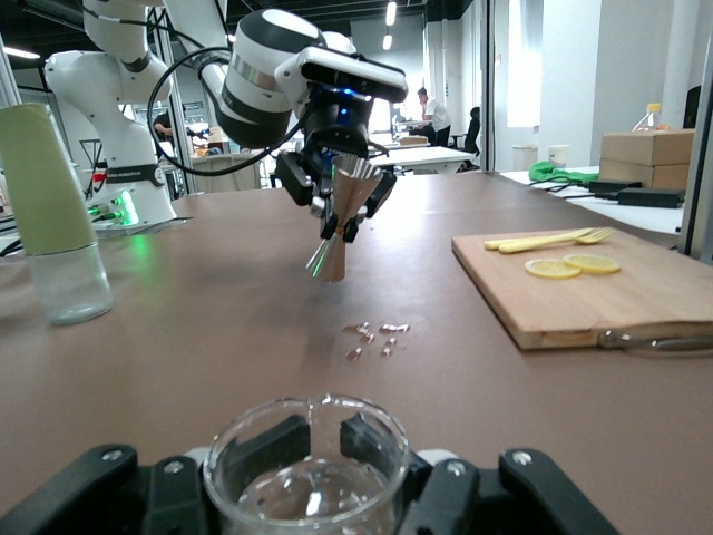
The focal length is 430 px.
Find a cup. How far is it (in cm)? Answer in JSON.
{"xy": [315, 467], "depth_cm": 13.8}
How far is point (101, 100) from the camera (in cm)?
91.1
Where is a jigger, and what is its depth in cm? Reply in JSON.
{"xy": [354, 177], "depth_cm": 34.2}
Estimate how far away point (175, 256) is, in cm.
74.8
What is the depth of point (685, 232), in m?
0.52
